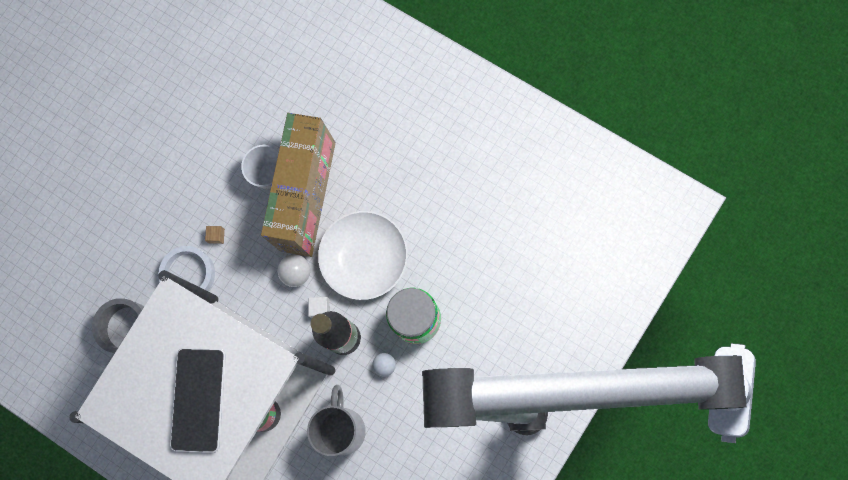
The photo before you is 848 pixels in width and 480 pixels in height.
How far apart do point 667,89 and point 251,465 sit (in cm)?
152.0

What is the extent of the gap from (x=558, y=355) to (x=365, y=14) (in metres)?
0.713

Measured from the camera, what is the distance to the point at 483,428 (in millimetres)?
1841

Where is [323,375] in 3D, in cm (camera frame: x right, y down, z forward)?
(-17.3, 23.3, 186.8)

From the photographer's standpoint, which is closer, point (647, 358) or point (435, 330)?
point (435, 330)

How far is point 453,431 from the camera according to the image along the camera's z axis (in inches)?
72.62

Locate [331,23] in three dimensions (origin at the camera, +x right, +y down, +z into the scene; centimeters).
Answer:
(-17.0, -39.8, 200.0)

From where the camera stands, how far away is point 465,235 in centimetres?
190.5

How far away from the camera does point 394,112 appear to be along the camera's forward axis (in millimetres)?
1958

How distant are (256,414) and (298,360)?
100mm

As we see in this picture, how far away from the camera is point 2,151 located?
2008mm

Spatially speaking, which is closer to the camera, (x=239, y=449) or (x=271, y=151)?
(x=239, y=449)

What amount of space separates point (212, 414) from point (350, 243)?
443 mm

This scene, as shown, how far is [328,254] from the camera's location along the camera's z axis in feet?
6.240

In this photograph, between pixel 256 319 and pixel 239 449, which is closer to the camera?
pixel 239 449

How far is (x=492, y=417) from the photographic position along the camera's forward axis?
1323 millimetres

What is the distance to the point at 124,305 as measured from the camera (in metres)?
1.908
